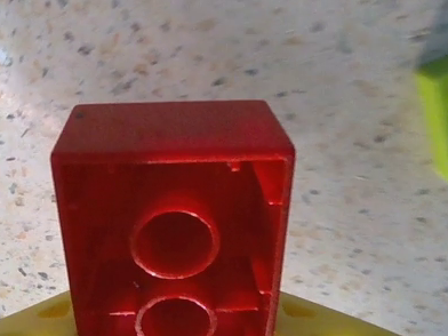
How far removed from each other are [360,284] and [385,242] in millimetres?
16

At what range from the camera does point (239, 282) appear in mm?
75

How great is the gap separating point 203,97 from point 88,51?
3.1 centimetres

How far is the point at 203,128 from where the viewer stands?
0.217 feet

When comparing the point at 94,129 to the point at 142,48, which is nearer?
the point at 94,129

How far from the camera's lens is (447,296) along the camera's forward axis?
150 mm

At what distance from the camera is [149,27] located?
105 millimetres

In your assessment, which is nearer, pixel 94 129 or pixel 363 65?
pixel 94 129

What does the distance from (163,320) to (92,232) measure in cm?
2.1

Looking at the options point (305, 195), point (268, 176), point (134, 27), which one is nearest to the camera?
point (268, 176)

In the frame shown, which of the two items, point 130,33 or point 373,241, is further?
point 373,241

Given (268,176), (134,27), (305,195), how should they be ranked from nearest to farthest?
(268,176), (134,27), (305,195)

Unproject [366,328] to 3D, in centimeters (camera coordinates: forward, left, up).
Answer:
(7.6, -2.3, -2.6)

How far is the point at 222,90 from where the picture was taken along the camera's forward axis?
114 mm

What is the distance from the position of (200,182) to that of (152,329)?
2.7 centimetres

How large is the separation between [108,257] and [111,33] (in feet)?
0.191

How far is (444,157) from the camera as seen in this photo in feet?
0.397

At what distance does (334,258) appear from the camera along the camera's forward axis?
0.457ft

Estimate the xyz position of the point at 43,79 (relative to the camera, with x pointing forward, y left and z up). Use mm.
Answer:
(107, 45, 22)

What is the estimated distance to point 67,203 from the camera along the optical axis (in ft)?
0.199

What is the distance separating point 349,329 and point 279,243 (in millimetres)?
21

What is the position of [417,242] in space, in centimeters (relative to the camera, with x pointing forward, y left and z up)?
(14.0, -5.7, -2.2)

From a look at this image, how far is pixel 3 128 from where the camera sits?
11.1cm
